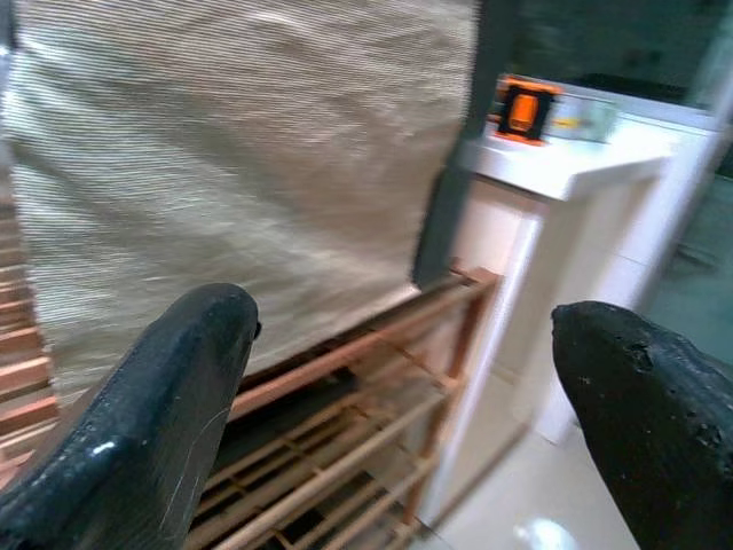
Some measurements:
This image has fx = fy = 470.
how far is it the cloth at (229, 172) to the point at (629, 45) About 101.9 cm.
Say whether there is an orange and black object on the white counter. Yes, there is
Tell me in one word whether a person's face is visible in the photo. No
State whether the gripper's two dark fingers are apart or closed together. Apart
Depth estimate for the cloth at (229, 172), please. 25.9 cm.
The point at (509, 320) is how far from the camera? About 65.3 cm from the camera.
